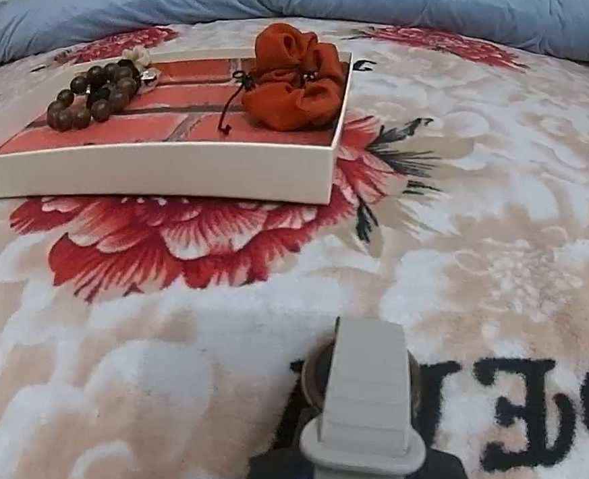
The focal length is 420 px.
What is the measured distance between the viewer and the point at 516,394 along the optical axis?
0.429 feet

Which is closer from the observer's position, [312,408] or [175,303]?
[312,408]

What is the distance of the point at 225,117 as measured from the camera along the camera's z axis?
32.3 cm

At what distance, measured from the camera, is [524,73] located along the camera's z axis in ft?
1.643

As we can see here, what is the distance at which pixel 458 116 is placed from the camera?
1.106 ft

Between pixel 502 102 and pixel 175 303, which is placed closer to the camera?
pixel 175 303

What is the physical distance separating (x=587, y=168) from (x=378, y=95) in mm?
202

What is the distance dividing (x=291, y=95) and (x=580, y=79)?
584 millimetres

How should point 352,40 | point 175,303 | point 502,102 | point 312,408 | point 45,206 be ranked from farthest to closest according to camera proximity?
1. point 352,40
2. point 502,102
3. point 45,206
4. point 175,303
5. point 312,408

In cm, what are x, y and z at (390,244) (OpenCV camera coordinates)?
(4.7, 0.2, 20.3)

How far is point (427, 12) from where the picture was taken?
0.685m

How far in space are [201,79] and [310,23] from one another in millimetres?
374

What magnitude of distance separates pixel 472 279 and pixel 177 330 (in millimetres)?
133

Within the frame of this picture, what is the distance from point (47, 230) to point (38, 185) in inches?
1.65

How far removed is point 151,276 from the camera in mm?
187

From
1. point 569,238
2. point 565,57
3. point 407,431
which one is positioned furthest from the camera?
point 565,57

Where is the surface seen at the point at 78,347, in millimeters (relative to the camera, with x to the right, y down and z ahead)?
(-92, 41, 154)

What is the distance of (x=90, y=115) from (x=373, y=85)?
0.271m

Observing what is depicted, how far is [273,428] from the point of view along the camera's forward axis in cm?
12.8

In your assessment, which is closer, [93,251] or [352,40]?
[93,251]

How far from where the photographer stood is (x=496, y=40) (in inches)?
27.06

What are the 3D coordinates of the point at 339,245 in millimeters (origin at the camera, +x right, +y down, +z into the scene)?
(22, 3, 202)

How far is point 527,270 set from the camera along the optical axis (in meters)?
0.183
